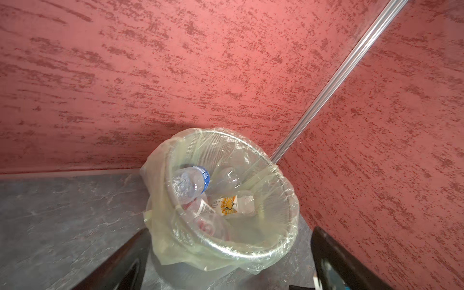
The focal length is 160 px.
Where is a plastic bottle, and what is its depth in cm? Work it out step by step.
Position in the image: (191, 180)
Edge pixels: (183, 168), (198, 196)
Size in the image = √((198 - 183)² + (196 - 168)²) = 32 px
True size ≈ 6.7 cm
Depth = focal length · true size / size in the image = 160 · 6.7 / 32 = 33.5 cm
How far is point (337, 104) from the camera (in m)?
0.707
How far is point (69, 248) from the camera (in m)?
0.351
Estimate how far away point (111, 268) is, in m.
0.066
